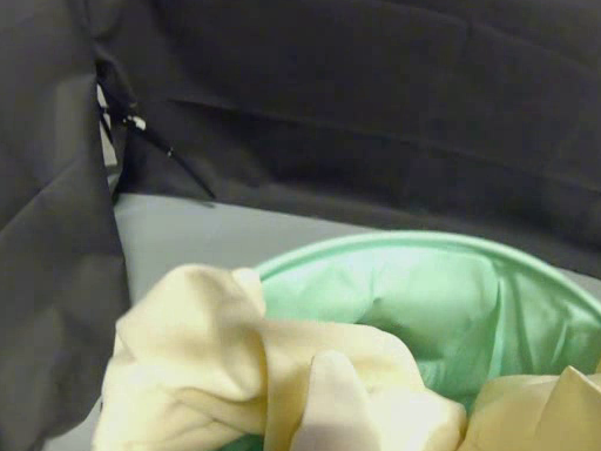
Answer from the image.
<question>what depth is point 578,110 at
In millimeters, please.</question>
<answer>approximately 619 mm</answer>
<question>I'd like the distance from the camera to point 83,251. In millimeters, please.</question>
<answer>approximately 604 mm</answer>
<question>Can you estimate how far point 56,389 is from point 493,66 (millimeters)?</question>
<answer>approximately 1054 mm</answer>
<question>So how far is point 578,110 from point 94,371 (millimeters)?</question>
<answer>approximately 1171 mm</answer>
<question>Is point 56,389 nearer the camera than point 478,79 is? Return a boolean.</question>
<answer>true</answer>
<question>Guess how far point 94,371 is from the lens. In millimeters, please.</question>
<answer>approximately 589 mm</answer>
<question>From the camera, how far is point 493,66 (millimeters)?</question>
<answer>approximately 600 mm</answer>
